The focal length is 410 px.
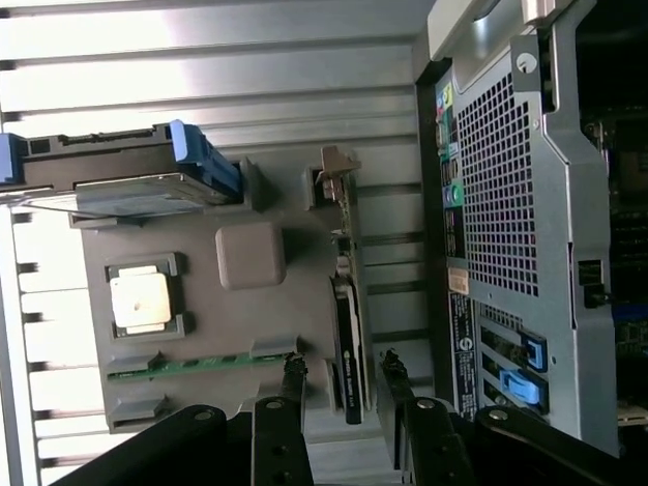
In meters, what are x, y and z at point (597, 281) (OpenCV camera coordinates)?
(0.112, 0.016, 0.164)

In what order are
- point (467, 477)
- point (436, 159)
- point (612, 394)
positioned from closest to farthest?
point (467, 477) < point (612, 394) < point (436, 159)

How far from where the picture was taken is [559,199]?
169 mm

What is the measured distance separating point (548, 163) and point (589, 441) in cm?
11.7

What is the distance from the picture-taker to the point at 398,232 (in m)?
0.331

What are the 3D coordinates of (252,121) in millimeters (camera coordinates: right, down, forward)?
(-57, -97, 326)

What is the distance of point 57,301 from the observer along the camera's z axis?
0.325 m

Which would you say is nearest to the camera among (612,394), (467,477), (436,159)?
(467,477)

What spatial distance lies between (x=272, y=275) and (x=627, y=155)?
0.301 metres

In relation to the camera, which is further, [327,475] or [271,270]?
[327,475]

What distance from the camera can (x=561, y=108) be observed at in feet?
0.580

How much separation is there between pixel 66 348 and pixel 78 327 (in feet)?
0.064

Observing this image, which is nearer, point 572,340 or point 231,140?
point 572,340

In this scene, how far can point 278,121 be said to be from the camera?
327mm

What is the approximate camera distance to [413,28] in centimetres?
32.7

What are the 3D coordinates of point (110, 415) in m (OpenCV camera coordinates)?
(-0.159, 0.128, 0.299)

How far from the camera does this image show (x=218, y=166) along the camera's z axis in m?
0.226

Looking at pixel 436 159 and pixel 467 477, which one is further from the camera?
pixel 436 159

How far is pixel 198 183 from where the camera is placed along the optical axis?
0.657ft

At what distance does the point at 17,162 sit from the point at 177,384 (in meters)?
0.210

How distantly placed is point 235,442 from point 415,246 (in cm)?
25.8

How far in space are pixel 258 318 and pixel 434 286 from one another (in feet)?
0.462

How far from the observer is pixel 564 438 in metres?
0.087
